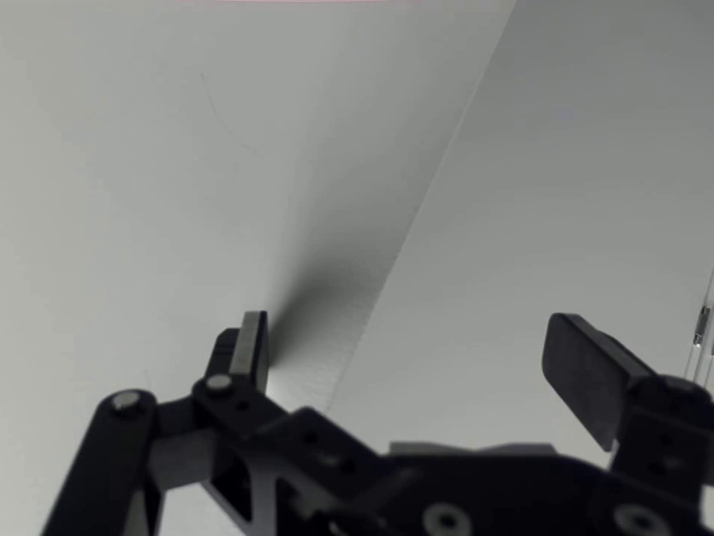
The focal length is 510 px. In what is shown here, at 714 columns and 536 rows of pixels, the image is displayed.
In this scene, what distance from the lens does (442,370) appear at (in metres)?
0.600

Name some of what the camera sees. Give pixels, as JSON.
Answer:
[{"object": "pale panel", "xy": [96, 186]}]

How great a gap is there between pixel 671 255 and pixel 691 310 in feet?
0.298

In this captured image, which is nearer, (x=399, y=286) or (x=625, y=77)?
(x=399, y=286)

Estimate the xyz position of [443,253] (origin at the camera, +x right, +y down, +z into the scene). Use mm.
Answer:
(97, -17, 593)

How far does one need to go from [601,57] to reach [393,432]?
57.7 centimetres

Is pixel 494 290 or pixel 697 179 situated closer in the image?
pixel 494 290

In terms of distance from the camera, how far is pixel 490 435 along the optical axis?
24.91 inches

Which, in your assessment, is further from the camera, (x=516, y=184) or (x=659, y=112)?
(x=659, y=112)

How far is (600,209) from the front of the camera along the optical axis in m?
0.723

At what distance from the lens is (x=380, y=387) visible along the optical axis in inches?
22.29

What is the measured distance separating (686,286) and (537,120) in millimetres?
363

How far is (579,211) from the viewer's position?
2.302ft

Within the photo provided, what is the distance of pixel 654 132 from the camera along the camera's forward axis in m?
0.789

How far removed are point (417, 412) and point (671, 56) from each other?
670 mm

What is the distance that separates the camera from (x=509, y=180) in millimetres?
644

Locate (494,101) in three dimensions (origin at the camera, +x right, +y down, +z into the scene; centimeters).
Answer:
(16.4, -20.1, 63.5)

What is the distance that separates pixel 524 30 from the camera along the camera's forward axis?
666 millimetres
